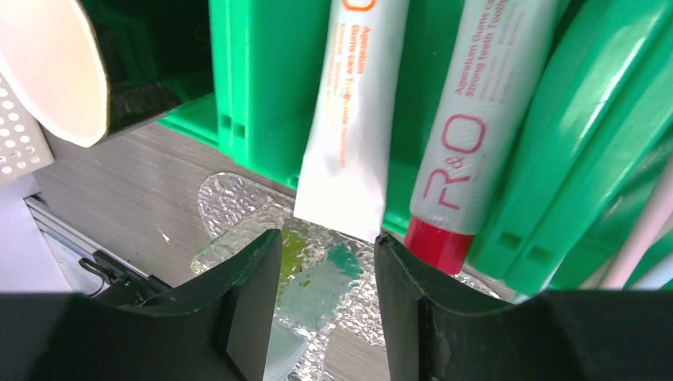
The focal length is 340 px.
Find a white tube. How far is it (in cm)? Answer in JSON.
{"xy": [340, 202], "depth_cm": 17.5}
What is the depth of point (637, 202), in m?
0.152
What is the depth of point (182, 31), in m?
0.159
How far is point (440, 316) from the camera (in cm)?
5.9
